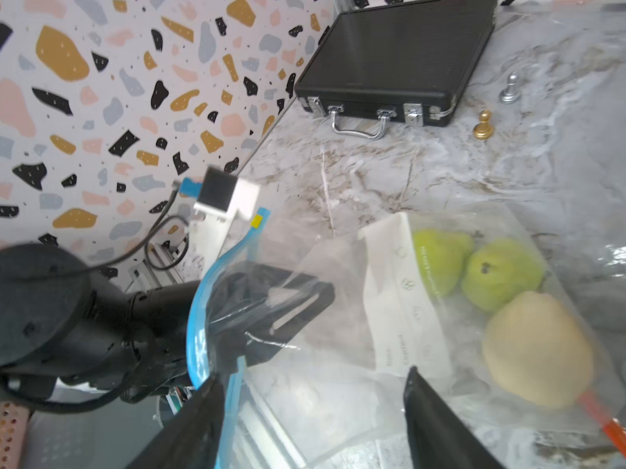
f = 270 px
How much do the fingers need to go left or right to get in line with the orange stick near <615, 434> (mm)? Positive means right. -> 255
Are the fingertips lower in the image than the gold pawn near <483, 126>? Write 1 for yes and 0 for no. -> 1
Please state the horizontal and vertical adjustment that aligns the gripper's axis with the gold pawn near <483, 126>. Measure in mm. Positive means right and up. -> [235, 48]
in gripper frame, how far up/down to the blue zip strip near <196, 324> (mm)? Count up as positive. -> -39
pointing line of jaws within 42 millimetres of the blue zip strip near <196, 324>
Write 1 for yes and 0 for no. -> 0
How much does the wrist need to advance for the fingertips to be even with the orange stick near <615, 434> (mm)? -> 71
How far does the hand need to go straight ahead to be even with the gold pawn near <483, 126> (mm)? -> 338
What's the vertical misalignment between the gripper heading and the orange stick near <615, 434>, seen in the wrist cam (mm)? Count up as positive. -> -155
